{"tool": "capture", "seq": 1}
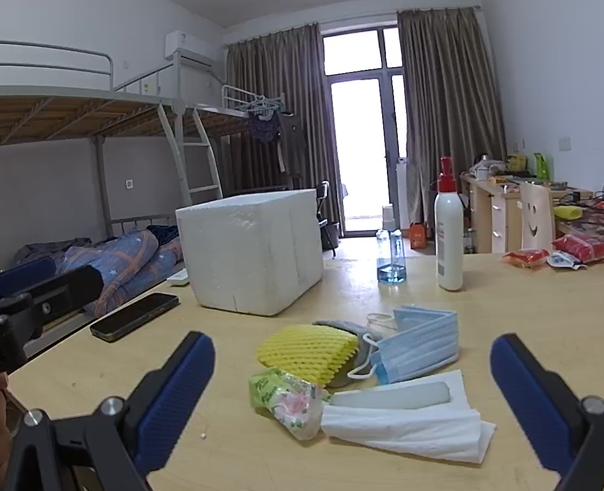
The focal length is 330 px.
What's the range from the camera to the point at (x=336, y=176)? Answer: 3.93 m
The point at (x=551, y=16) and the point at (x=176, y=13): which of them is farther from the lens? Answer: The point at (x=176, y=13)
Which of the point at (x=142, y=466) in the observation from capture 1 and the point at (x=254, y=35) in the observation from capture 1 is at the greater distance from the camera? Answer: The point at (x=254, y=35) in the observation from capture 1
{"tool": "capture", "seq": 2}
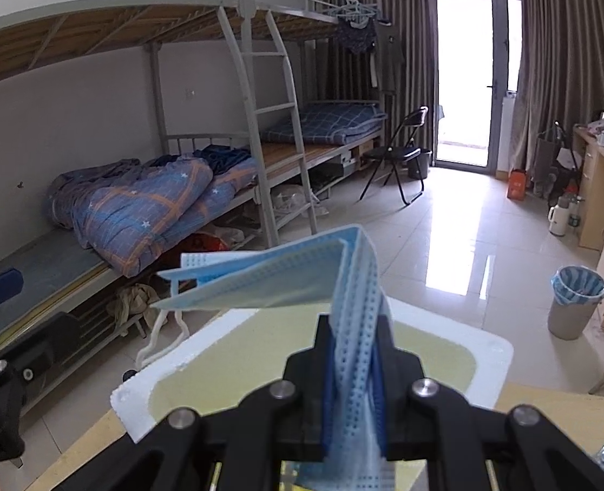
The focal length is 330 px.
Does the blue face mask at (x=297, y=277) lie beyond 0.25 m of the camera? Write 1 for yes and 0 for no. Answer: 0
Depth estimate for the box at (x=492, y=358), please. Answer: 0.16 m
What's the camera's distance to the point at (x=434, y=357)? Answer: 0.18 m
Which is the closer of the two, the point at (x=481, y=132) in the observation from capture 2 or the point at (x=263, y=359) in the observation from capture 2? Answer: The point at (x=263, y=359) in the observation from capture 2
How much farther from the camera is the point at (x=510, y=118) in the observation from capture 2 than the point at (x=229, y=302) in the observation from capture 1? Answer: 2.17 m
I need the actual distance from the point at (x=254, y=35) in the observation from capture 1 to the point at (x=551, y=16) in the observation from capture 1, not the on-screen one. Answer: 3.60 m
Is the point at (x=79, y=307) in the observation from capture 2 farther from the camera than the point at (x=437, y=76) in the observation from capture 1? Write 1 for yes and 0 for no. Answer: 0
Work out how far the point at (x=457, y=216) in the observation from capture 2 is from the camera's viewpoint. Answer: 2.30 m
